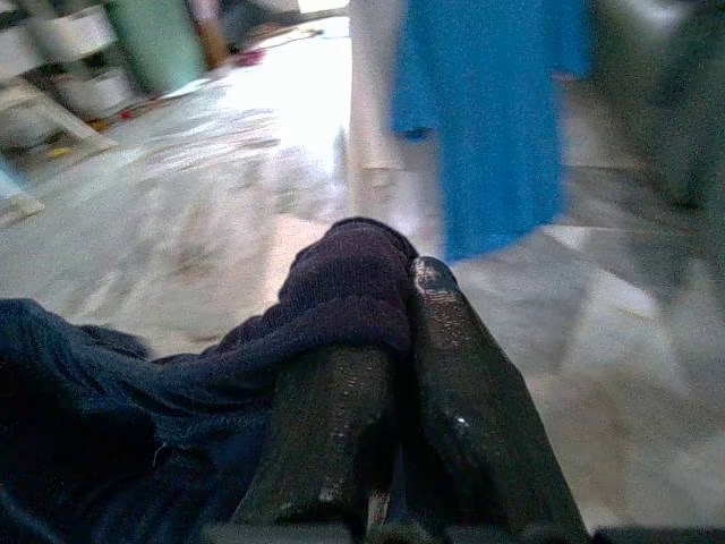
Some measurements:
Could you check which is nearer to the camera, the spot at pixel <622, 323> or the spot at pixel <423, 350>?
The spot at pixel <423, 350>.
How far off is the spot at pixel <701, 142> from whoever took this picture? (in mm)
About 967 millimeters.
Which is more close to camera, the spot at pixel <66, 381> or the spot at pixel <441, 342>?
The spot at pixel <441, 342>.
